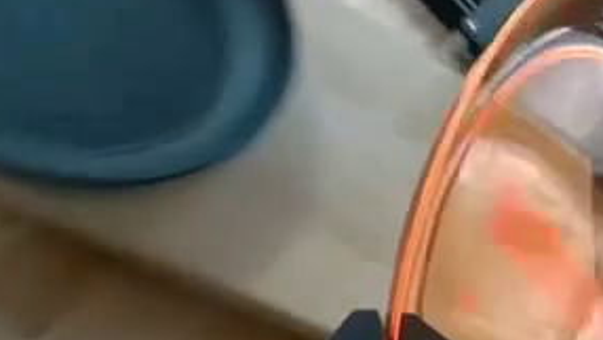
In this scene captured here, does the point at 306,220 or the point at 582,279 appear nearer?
the point at 582,279

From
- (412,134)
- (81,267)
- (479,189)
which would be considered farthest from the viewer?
(412,134)

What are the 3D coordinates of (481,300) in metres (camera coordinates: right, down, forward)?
(0.037, 0.027, 0.137)

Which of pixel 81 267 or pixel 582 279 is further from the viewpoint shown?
pixel 81 267

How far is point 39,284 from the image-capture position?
0.279m

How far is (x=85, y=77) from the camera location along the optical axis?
0.268m

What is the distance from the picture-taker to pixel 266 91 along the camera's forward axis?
292mm

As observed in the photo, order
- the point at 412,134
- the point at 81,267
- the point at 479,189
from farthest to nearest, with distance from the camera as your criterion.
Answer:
1. the point at 412,134
2. the point at 81,267
3. the point at 479,189

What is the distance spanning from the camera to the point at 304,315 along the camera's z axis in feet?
0.917

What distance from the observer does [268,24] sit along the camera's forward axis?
30.9 cm

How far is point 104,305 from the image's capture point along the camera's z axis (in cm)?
28.6

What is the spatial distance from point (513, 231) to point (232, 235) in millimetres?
156

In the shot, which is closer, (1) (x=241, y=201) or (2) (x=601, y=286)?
(2) (x=601, y=286)

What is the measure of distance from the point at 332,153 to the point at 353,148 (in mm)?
12

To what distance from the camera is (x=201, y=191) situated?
0.930ft

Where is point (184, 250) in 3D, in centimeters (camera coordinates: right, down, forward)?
(-4.6, 3.2, 27.0)

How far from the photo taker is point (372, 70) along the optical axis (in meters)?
0.366

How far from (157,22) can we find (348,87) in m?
0.104

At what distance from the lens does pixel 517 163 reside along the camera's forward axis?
14.6 cm

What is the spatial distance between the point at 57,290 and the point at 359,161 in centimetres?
14.6

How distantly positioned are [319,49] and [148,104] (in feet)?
0.395

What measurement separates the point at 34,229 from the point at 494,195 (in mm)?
214

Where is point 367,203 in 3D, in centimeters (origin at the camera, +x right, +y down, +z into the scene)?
(3.1, 1.6, 31.7)
